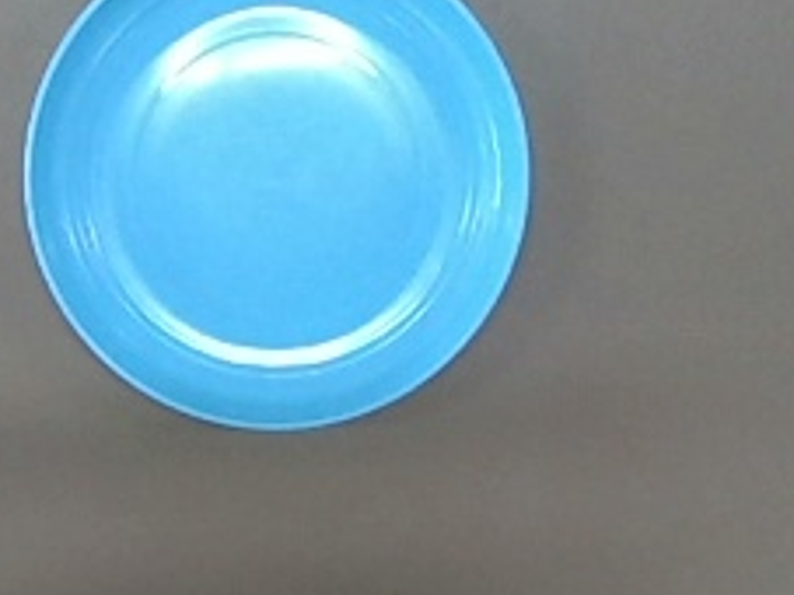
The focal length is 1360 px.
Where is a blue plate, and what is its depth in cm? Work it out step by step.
Location: (274, 131)
Endpoints: (26, 176), (526, 176)
Apparent size = 526 − 26 = 500 px
Physical size ≈ 19.6 cm
Depth = focal length × physical size / apparent size = 1360 × 19.6 / 500 = 53.3 cm
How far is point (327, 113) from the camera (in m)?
0.539
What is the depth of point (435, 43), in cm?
52.6
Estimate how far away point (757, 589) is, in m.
0.585
